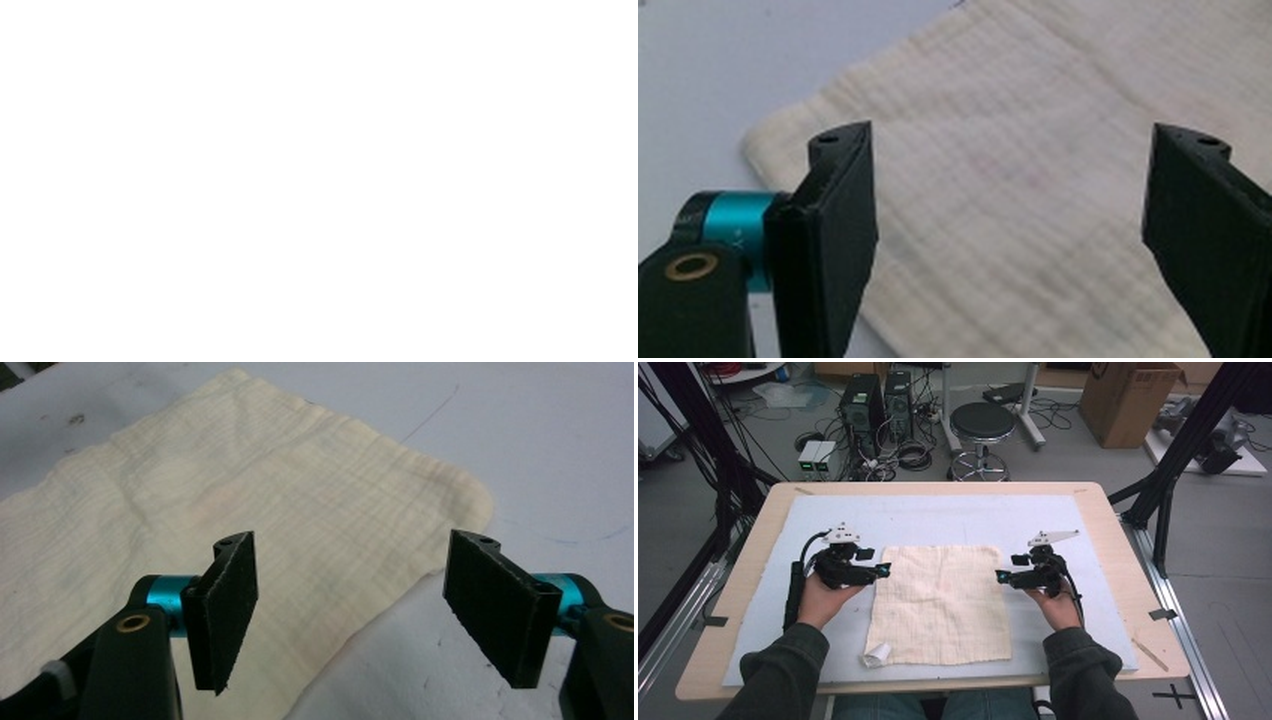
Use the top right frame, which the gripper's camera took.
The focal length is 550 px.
Q: Given point x=742, y=309 and point x=651, y=78, return the one farther from the camera.
A: Point x=651, y=78.
Q: Find the distance between the cloth seen at x=1128, y=126 and the camera.
A: 23.2 cm.
Q: Camera distance of point x=682, y=49?
A: 23.4 cm.
Q: Point x=1167, y=11 and point x=1172, y=159: which is further from the camera?
A: Point x=1167, y=11.
Q: Estimate how far from the lens point x=694, y=53 is.
A: 23.3 cm.
Q: Please compute the straight-line distance between point x=694, y=53 and the cloth seen at x=1128, y=126.
A: 19.0 cm.
Q: What distance is point x=779, y=256 from the camera at?
A: 7.4 cm.
